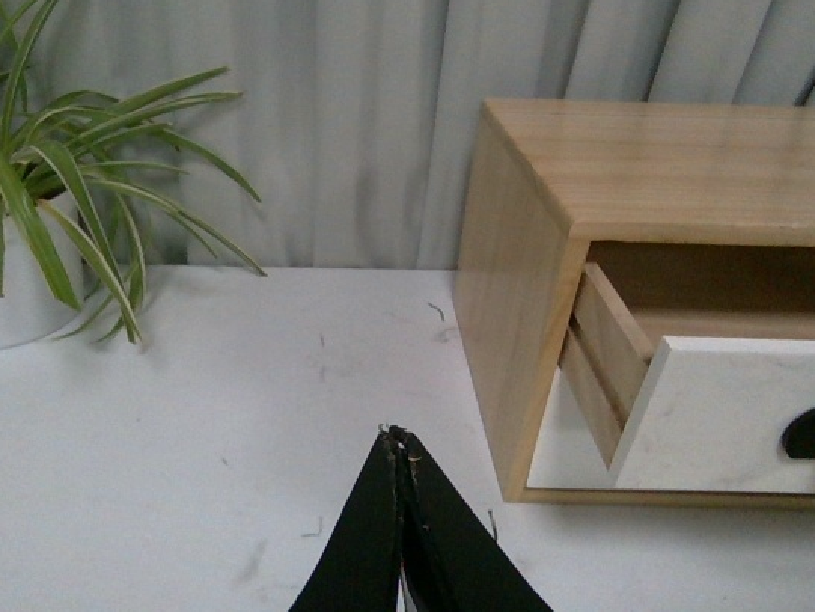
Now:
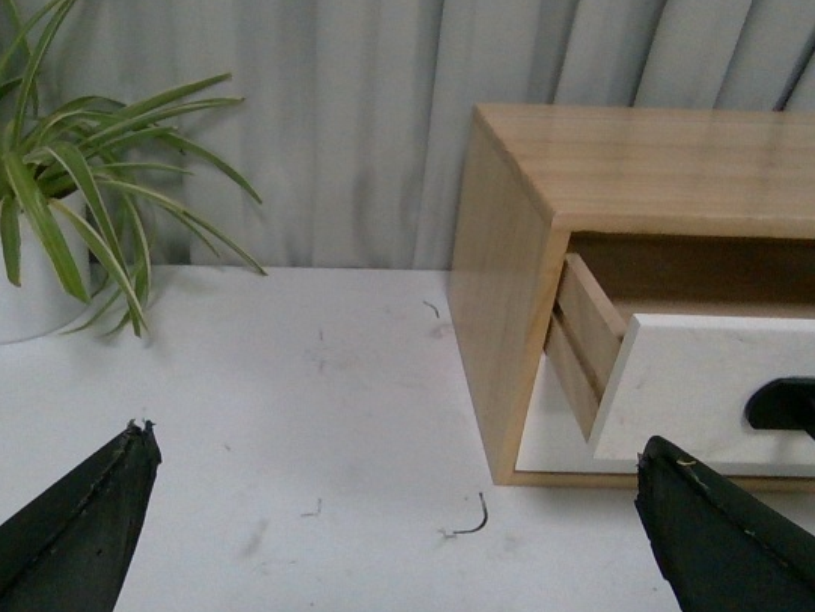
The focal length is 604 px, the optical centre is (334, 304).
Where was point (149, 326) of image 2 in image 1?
[143, 331]
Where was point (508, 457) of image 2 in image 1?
[519, 473]
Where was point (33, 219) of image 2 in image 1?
[20, 221]
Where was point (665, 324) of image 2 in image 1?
[698, 349]
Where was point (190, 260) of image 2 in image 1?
[187, 259]
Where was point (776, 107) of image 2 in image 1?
[798, 102]
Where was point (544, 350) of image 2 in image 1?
[559, 364]
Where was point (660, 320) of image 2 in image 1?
[692, 343]
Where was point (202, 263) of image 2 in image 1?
[199, 263]
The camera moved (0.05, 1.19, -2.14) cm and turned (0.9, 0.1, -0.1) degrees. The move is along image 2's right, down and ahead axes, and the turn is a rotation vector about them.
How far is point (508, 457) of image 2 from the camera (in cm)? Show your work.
Match in image 1: (519, 473)
Lens distortion: small
With the camera's turn undone = (519, 473) rotated by (-0.9, -0.1, 0.1) degrees = (518, 484)
Disparity in y = 484 - 457 = 27 px
Pixels from centre = 484 - 304 = 180 px
Depth = (focal length × move down - pixels from centre × move ahead) / disparity = (604 × 1.19 - 180 × (-2.14)) / 27 = (718.76 - (-385.2)) / 27 = 1103.96 / 27 = 40.9 cm
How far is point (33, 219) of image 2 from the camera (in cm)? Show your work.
Match in image 1: (20, 221)
Lens distortion: small
With the camera's turn undone = (20, 221) rotated by (-0.9, -0.1, 0.1) degrees = (19, 230)
Disparity in x = 19 - 33 = -14 px
Pixels from centre = 19 - 334 = -315 px
Depth = (focal length × move right - pixels from centre × move ahead) / disparity = (604 × 0.05 - (-315) × (-2.14)) / (-14) = (30.2 - 674.1) / (-14) = -643.9 / (-14) = 46.0 cm
